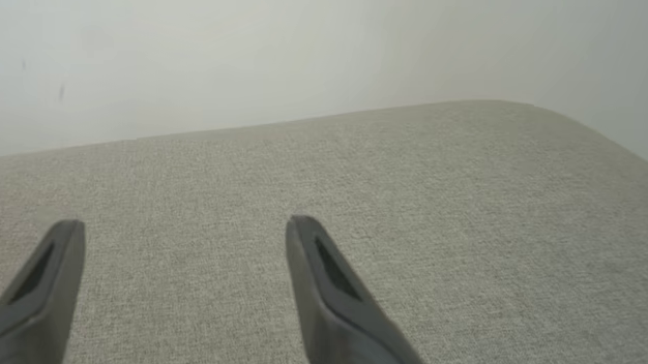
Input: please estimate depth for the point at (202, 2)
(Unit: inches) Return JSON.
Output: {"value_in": 19.5}
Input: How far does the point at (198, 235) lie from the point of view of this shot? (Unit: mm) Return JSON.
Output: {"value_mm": 264}
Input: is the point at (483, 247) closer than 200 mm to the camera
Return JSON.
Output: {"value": false}
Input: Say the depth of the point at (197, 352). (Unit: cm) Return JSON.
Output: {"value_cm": 19.9}
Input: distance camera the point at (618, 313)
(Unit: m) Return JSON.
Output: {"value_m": 0.241}
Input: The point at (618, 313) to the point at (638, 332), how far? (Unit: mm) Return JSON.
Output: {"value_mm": 11}
